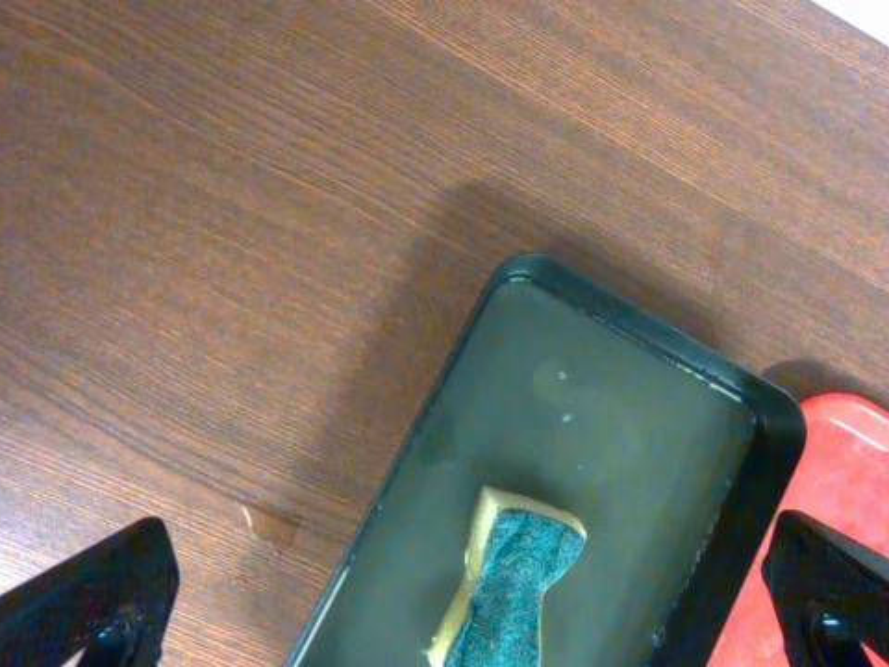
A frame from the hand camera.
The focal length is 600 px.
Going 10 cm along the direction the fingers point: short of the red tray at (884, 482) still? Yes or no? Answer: yes
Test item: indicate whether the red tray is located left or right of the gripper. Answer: right
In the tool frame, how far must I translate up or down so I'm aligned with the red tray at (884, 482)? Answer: down by 16.7 cm
